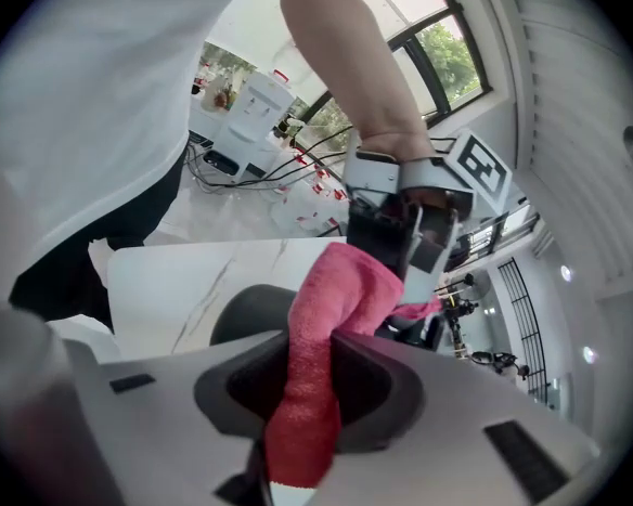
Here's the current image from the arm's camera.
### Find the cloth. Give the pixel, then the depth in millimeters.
(310, 398), 80 mm

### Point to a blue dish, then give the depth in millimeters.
Not in this picture

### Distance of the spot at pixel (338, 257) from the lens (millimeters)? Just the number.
113

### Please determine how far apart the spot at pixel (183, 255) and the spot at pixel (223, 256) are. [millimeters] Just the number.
64

